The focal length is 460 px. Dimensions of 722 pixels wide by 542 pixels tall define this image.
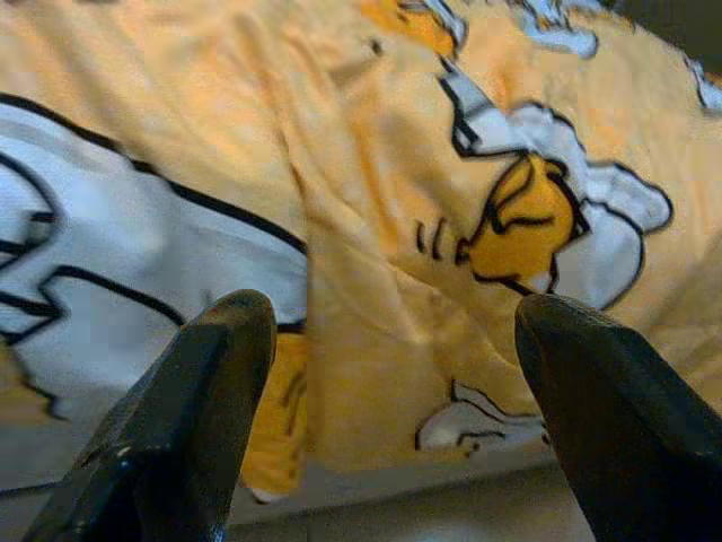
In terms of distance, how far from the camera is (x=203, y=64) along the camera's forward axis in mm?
259

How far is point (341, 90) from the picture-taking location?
27.4 cm

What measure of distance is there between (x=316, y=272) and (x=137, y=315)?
0.329 ft

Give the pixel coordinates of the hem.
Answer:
(378, 457)

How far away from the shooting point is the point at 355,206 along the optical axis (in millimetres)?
272

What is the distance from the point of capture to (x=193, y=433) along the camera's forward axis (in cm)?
6.1

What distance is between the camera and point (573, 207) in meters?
0.322

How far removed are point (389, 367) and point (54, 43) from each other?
27.1 cm

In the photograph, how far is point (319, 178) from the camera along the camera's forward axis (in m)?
0.263

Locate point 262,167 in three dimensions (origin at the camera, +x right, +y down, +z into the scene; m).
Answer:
(-0.054, -0.053, 0.246)

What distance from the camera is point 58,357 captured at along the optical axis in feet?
0.771

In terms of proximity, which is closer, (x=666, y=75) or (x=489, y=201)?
(x=489, y=201)

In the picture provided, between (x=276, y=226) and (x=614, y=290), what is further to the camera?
(x=614, y=290)

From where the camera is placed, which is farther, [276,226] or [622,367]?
[276,226]

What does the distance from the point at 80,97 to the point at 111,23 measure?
0.054 metres

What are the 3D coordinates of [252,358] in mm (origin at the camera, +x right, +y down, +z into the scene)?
(-22, 18, 90)

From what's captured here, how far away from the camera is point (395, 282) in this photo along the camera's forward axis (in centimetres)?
29.3

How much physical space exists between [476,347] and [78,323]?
0.849ft
